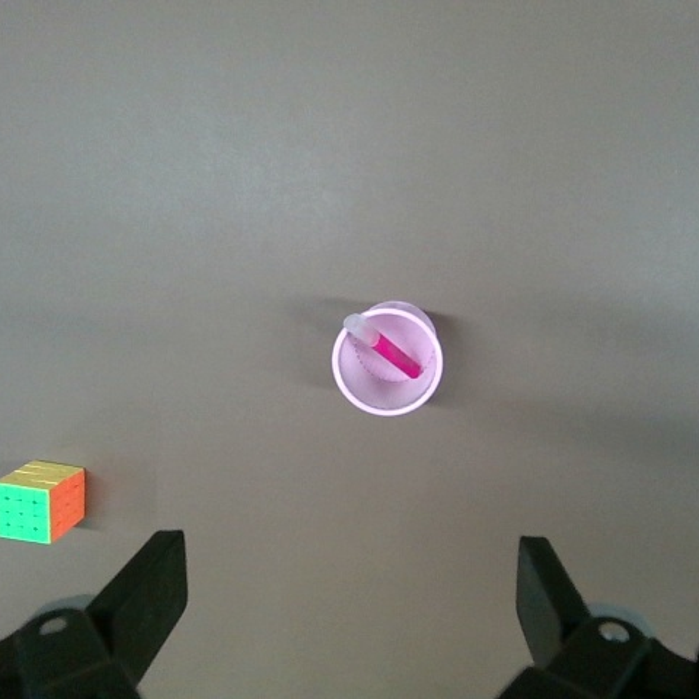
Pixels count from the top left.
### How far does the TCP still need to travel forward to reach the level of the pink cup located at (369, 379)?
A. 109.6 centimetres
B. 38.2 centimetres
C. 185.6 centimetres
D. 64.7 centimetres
B. 38.2 centimetres

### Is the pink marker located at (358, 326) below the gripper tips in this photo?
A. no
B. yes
A. no

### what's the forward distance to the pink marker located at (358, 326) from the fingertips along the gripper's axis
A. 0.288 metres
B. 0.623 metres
A. 0.288 metres

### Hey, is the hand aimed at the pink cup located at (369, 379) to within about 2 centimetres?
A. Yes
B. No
A. Yes

